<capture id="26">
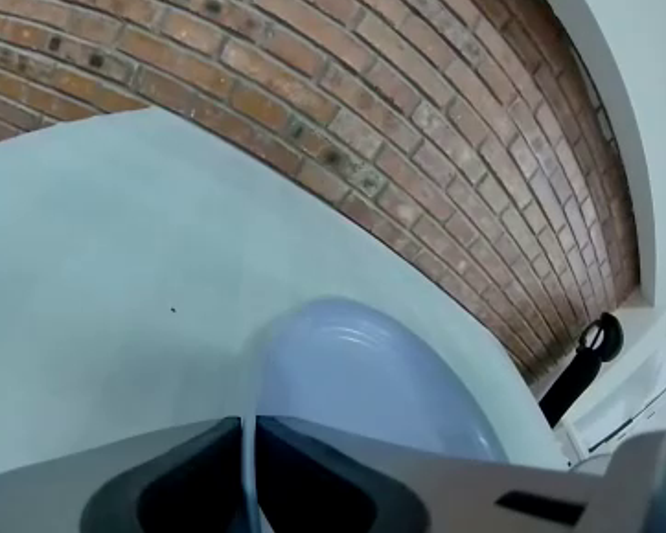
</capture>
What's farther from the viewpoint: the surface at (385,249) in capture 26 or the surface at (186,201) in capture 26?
surface at (385,249) in capture 26
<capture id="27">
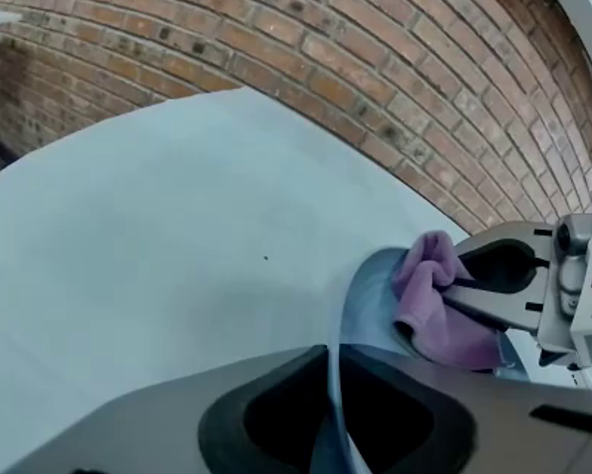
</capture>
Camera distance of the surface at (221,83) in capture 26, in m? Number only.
0.416
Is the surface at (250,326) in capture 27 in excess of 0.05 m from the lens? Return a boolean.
True
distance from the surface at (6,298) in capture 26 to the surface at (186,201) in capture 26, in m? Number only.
0.176
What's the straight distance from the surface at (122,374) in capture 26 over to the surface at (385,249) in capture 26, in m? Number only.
0.576
